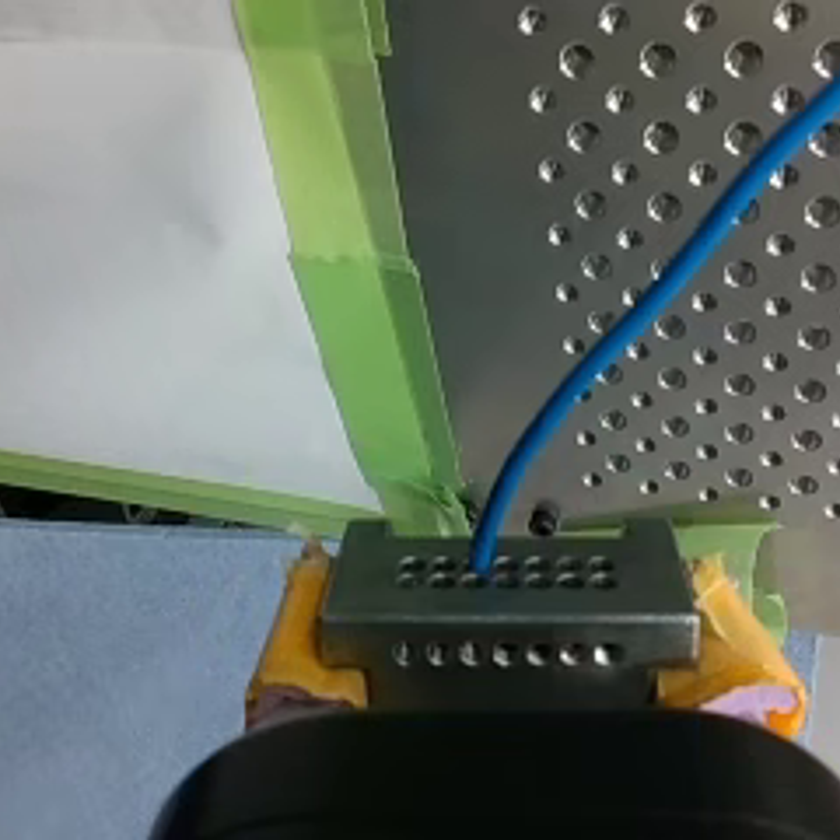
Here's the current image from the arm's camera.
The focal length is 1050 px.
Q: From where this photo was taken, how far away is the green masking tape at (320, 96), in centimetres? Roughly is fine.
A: Looks like 29cm.
